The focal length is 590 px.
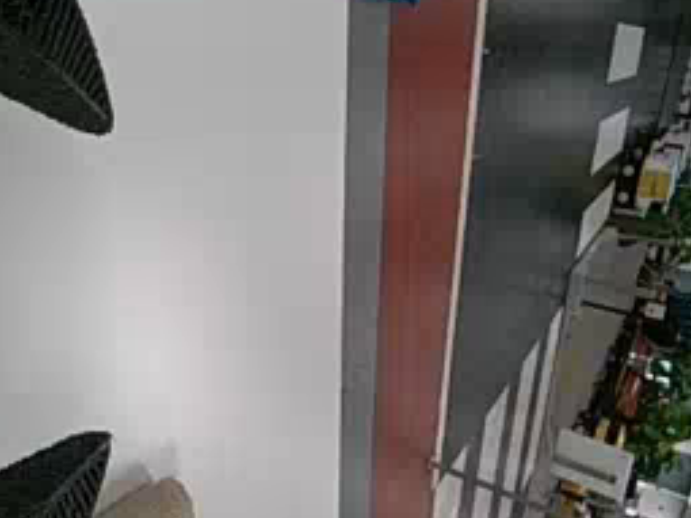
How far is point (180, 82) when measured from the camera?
1.101ft

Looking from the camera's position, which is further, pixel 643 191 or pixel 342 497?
pixel 643 191

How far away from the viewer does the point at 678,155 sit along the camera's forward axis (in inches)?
322.24

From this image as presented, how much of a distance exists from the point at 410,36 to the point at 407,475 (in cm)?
231.5

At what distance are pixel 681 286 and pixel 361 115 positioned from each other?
12.004 m

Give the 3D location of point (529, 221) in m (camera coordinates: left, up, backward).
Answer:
(-1.390, 0.282, -4.440)

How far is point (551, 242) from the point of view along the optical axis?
5268 millimetres

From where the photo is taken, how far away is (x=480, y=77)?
9.850 ft

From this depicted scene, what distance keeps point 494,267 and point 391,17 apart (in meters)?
2.161

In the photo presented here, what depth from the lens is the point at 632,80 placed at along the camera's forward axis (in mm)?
7218

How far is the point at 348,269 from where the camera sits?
7.327 ft

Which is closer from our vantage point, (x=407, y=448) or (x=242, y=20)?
(x=242, y=20)

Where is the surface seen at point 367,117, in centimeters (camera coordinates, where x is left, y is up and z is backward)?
(-7.8, 50.4, -213.1)

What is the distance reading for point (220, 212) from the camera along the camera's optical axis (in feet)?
1.254

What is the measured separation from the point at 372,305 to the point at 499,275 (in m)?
1.862

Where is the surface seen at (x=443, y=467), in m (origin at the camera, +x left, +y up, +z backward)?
(-0.599, -1.282, -3.546)

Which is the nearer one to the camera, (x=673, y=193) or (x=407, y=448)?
(x=407, y=448)

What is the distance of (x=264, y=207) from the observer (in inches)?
16.31

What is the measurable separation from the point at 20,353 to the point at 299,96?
0.244 m

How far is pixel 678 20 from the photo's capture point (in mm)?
9935

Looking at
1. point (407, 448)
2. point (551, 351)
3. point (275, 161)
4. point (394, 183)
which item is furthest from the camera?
point (551, 351)

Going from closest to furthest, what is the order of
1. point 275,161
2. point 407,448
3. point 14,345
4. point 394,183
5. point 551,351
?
point 14,345, point 275,161, point 394,183, point 407,448, point 551,351

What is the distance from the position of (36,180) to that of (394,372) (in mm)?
2641
